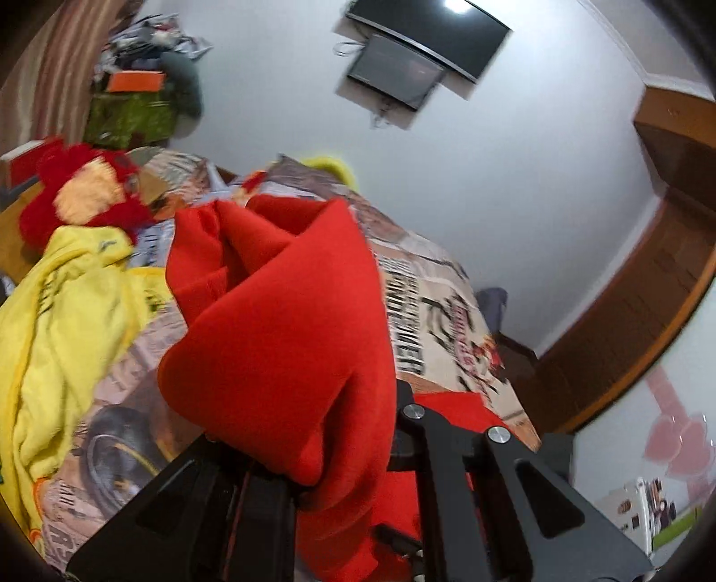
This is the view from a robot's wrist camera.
1. Given 1 m, is the bed @ column 425, row 286 nearer the camera than that? Reply YES or NO.
YES
2. Tell me the depth offset from the spot at column 135, row 332 to the spot at column 381, row 183. [m] Number only.
1.08
3. Say the depth of the spot at column 238, row 182. [m] Number only.
0.52
4. Between the spot at column 172, row 148 and the spot at column 440, row 326, which is nearer the lens?
spot at column 440, row 326
5. I'd like the distance from the camera to the spot at column 439, row 199. [m] Number only.
1.37
6. How far does the spot at column 282, row 139 lie from the point of view of this shot in m? Number only.
1.22
7. Taking depth into account, what's the distance between the spot at column 439, row 199 and the bed @ column 425, row 286 in m? Number only.
0.93
